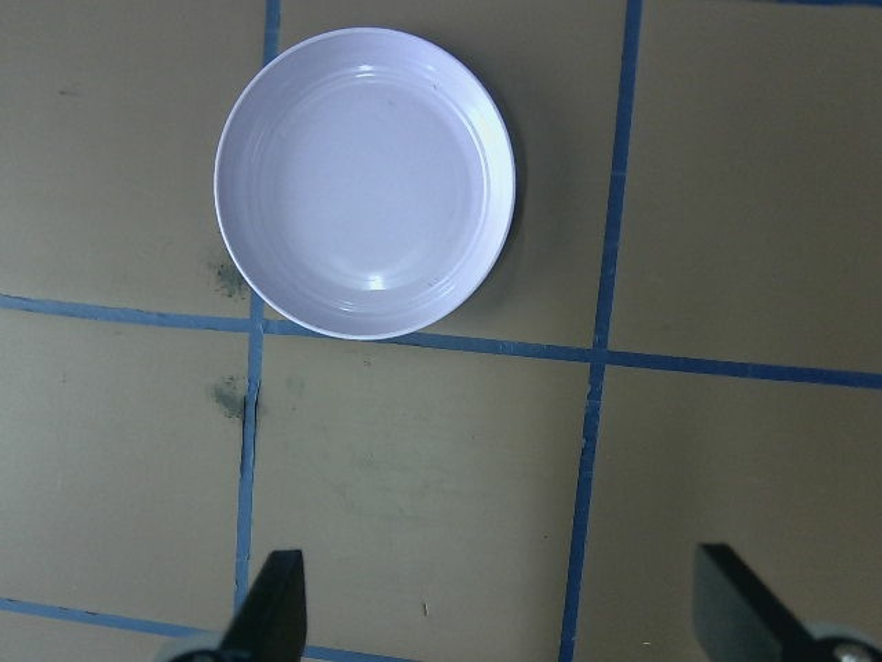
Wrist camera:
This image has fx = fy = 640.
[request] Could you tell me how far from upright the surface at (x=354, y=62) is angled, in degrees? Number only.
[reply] 51
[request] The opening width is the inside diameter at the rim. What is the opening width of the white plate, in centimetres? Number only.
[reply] 18.7
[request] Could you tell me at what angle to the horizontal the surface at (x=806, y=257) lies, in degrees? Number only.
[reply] 0
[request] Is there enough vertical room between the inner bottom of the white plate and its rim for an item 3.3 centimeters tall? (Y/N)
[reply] N.
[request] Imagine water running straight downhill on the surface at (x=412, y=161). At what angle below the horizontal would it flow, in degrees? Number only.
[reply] 0
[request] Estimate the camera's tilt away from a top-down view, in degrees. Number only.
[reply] 9
